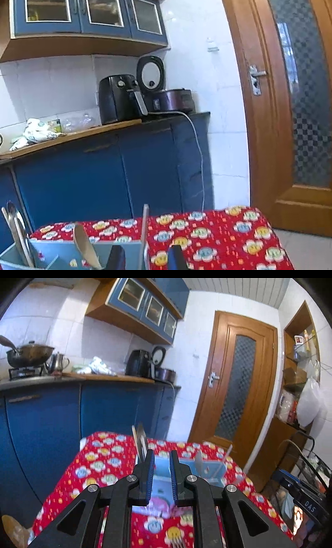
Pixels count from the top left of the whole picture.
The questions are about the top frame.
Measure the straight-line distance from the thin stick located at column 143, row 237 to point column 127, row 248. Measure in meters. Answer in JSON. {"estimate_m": 0.029}
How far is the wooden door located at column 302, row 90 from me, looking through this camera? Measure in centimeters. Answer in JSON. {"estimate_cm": 115.2}
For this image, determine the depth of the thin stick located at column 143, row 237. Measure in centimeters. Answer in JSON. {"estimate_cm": 23.0}
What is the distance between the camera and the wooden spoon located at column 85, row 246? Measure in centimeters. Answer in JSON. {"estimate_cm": 22.8}
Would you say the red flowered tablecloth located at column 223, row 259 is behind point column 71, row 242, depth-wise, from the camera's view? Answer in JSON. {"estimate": true}
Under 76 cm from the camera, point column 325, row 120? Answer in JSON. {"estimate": false}
